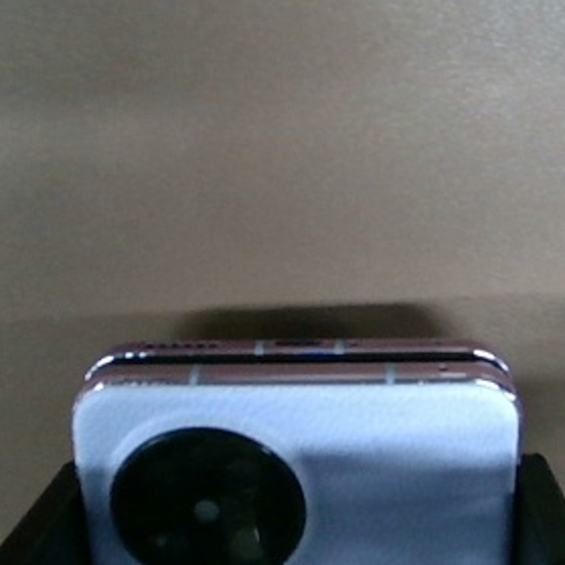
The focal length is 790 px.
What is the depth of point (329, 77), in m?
0.141
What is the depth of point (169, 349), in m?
0.133
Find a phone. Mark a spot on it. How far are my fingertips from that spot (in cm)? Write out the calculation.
Where the fingertips would meet: pixel (305, 481), depth ≈ 16.4 cm
Phone: pixel (300, 501), depth ≈ 12.5 cm
Ahead = object depth - fingertip depth = 12.5 - 16.4 = -3.9 cm
Right of the fingertips ≈ 0.2 cm
Down from the fingertips ≈ -1.1 cm
Straight-line distance = sqrt(ahead^2 + right^2 + down^2) = sqrt((-3.9)^2 + 0.2^2 + (-1.1)^2) = 4.1 cm
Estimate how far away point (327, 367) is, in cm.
12.6
